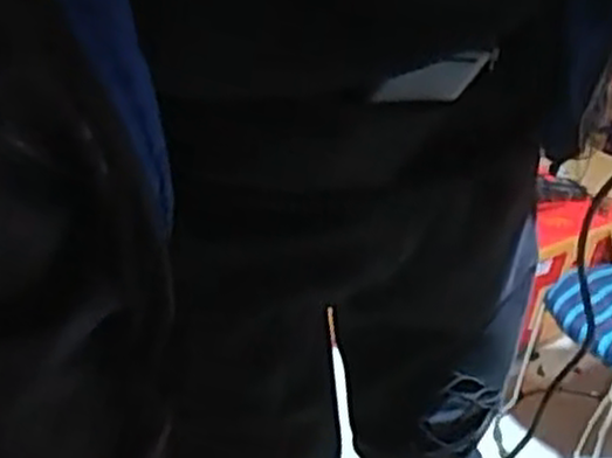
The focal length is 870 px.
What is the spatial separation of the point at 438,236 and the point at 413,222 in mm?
25

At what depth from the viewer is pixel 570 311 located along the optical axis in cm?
134.4

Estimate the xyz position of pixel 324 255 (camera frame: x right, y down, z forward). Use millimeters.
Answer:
(13, 18, 602)

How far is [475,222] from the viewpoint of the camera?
637mm

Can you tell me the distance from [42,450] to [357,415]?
561mm

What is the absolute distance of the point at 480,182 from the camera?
0.626m

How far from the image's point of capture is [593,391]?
1671 mm

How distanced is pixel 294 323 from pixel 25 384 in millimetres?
301

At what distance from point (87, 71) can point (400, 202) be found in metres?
0.389

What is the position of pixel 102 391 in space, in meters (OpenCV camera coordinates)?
(-0.085, 0.069, 0.362)

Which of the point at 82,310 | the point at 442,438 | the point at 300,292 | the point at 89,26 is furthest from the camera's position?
the point at 442,438

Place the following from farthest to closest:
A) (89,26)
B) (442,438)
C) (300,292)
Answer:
1. (442,438)
2. (300,292)
3. (89,26)

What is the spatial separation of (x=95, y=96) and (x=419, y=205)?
392mm

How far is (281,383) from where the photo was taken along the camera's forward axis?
2.109ft

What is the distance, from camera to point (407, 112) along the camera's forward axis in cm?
45.9

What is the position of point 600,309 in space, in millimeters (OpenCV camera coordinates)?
(467, 127, 1362)

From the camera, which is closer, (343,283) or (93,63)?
(93,63)

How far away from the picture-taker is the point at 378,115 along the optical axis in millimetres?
454

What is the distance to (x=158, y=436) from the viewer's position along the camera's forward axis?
0.391 meters

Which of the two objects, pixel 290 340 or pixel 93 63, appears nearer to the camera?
pixel 93 63

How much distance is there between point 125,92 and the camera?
0.819 ft

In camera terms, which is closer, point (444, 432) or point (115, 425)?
point (115, 425)

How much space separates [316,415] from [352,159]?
0.309m
